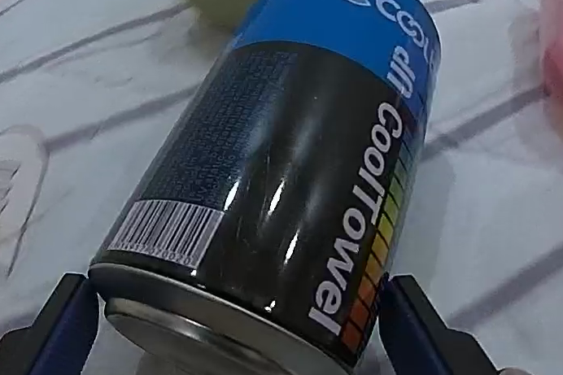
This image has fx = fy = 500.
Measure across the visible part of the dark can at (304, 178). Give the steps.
Actual span ≈ 5.4 cm
Opposite edges: (173, 130), (402, 215)
Apparent span = √((402 - 173)² + (215 - 130)²) = 244 px
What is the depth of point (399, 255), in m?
0.144
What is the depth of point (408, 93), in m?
0.116
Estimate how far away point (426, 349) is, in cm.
8.2
